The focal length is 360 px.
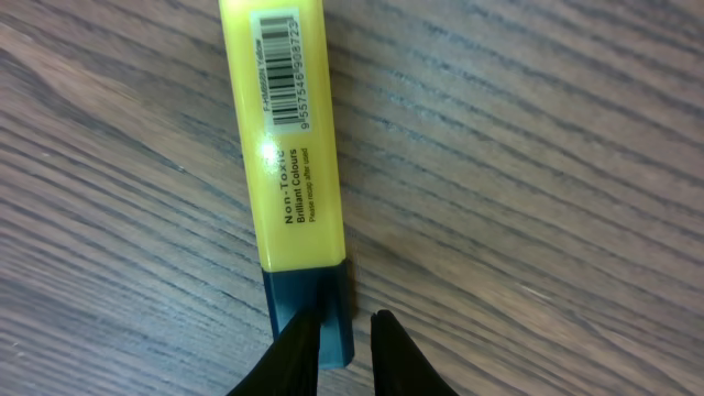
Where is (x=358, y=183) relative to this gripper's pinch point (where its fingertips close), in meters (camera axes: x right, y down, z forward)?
(0.003, -0.039, 0.015)

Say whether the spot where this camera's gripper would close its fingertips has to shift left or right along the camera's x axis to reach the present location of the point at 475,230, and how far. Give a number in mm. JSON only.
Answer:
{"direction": "right", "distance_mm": 41}

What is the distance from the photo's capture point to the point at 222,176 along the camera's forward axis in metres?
0.108

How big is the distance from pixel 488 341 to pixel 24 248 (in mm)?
156

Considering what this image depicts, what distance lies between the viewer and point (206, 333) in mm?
120

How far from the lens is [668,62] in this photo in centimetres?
10.7

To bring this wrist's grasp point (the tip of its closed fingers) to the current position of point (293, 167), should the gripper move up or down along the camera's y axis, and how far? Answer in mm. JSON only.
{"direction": "up", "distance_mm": 42}

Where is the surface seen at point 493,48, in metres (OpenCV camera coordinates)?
(0.042, -0.043, 0.103)

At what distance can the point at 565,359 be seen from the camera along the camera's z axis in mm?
130

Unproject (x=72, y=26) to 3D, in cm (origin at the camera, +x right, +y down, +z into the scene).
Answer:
(-7.5, -4.6, 9.6)

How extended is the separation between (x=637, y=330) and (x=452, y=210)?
86mm

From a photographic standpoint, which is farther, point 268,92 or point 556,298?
point 556,298

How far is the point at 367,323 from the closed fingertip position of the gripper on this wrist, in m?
0.030

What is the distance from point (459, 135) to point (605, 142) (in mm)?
48

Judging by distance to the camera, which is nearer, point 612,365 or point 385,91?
point 385,91

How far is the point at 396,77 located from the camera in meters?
0.103

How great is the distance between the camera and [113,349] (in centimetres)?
12.0

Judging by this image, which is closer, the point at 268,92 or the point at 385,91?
the point at 268,92

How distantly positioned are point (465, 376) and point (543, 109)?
0.316ft

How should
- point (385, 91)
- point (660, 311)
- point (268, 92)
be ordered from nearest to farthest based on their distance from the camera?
point (268, 92) < point (385, 91) < point (660, 311)

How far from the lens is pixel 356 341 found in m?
0.123

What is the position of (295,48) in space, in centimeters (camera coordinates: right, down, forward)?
(-1.2, -3.4, 8.2)

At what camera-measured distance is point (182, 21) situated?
97 mm

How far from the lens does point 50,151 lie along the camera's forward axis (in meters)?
0.103

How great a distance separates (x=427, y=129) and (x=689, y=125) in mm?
84

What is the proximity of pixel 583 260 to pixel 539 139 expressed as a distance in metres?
0.046

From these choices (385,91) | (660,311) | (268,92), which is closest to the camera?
(268,92)
